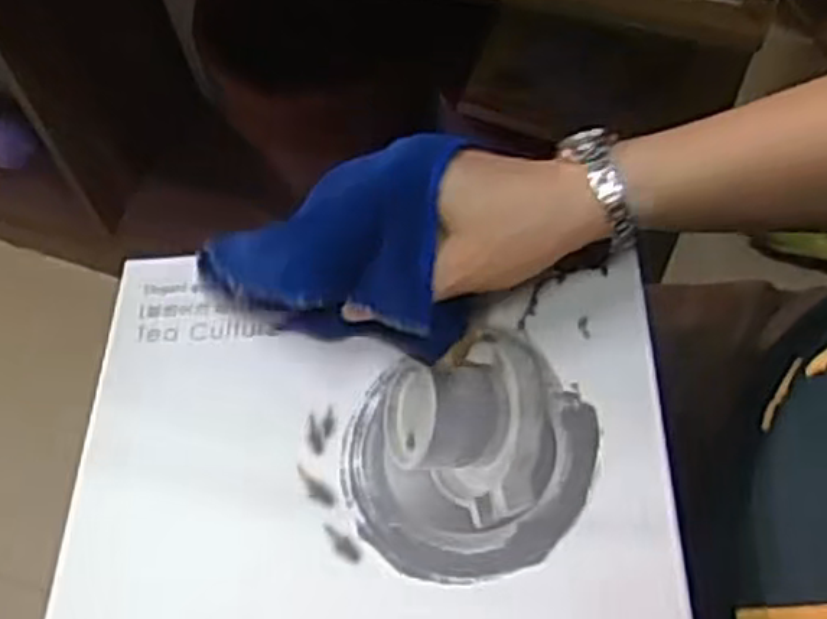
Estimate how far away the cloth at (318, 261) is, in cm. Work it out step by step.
Edges: (201, 251), (438, 251)
Actual size: about 11.5 cm
Size in pixels = 438 - 201 = 237 px
Focal length: about 990 px
Depth = focal length * actual size / size in pixels = 990 * 11.5 / 237 = 48.0 cm
